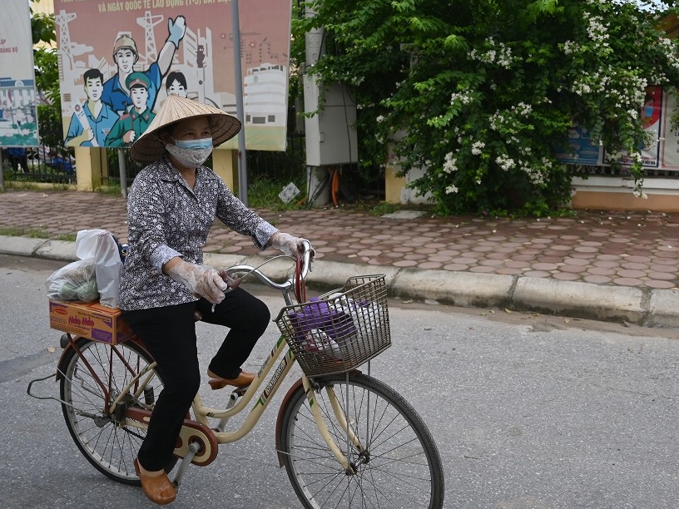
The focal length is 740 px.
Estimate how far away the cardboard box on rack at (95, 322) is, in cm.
305.5
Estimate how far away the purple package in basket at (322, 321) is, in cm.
246.3
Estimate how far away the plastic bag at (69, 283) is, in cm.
310.2
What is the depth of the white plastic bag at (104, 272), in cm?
301.0
